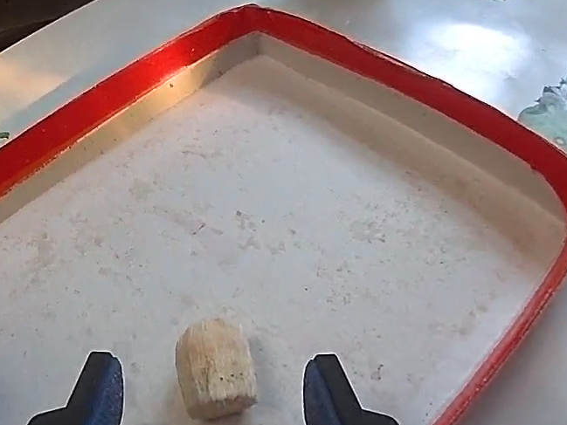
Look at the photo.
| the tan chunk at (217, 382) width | 22 millimeters |
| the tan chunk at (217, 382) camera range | 152 millimeters |
